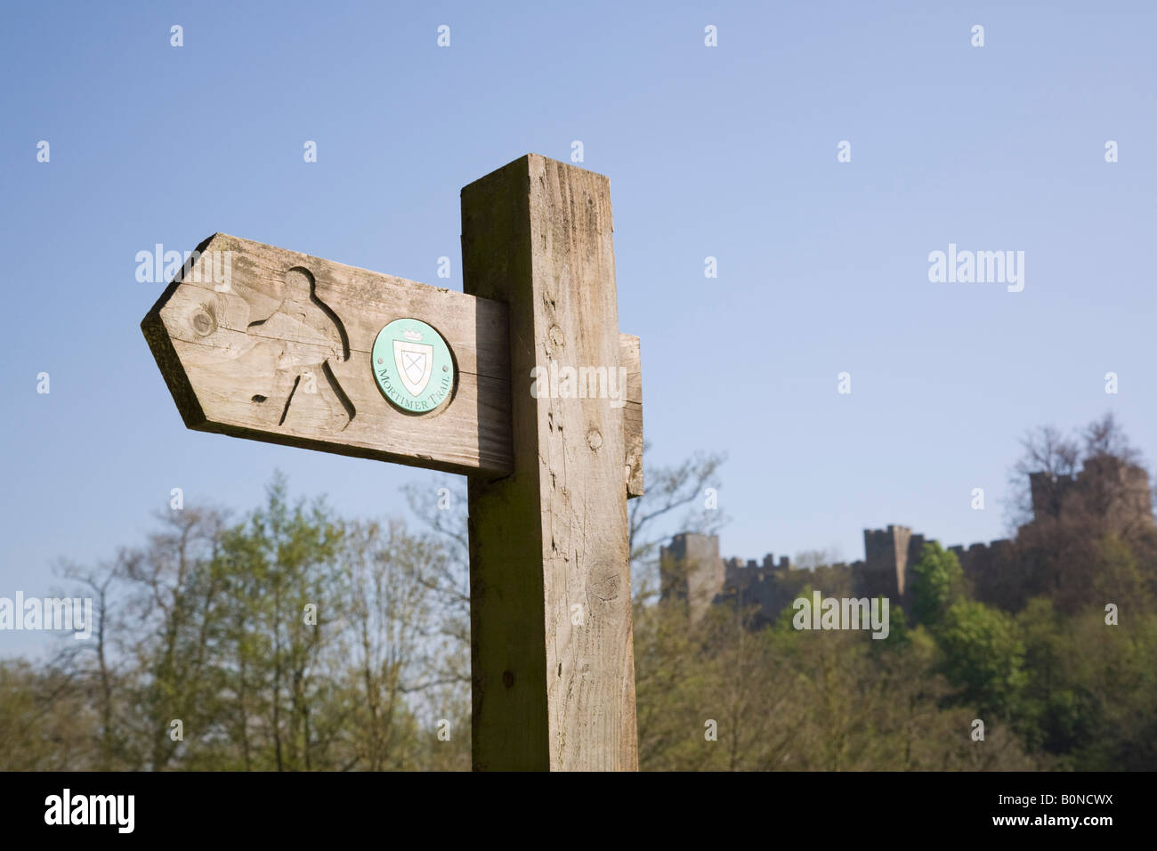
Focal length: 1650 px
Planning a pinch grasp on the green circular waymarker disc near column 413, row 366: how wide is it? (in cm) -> Somewhere near 7.2 cm.
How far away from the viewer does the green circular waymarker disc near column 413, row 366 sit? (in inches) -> Somewhere near 48.4 in.
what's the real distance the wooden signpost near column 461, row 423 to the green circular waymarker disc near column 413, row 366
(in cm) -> Close to 5.6 cm.
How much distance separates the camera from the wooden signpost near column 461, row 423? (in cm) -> It's roughly 124.5 cm from the lens.
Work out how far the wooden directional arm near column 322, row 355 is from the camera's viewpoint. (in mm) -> It's about 1177 mm away.
